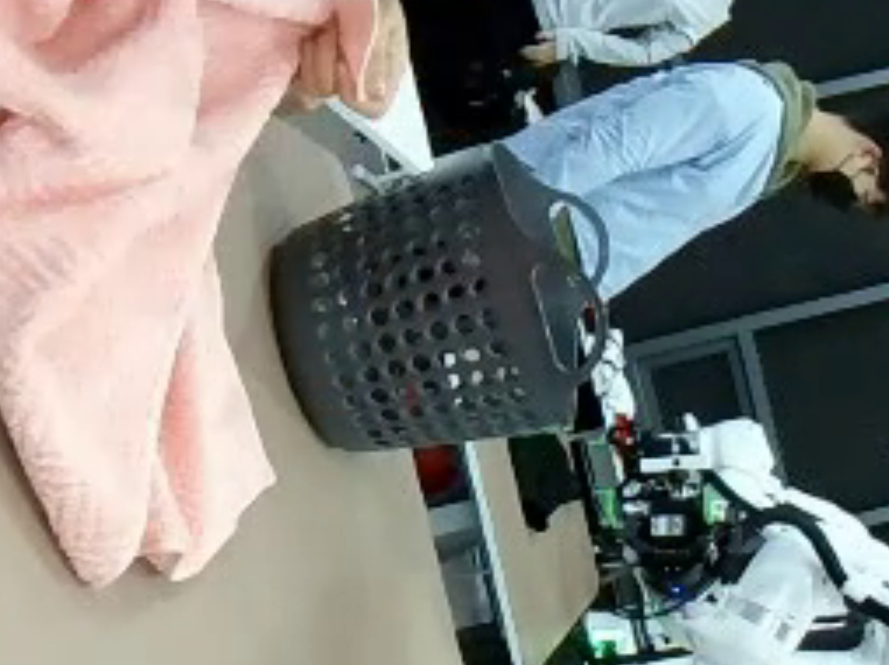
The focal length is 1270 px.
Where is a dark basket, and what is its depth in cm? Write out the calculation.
Position in the image: (435, 299)
Opposite edges: (427, 177), (462, 440)
Size in pixels = √((462 - 427)² + (440 - 177)²) = 265 px
True size ≈ 20.5 cm
Distance = focal length · true size / size in pixels = 1270 · 20.5 / 265 = 98.2 cm
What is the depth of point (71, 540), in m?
0.57
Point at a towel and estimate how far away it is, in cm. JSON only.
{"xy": [113, 89], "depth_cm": 56.3}
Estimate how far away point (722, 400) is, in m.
5.07
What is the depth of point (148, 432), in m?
0.62
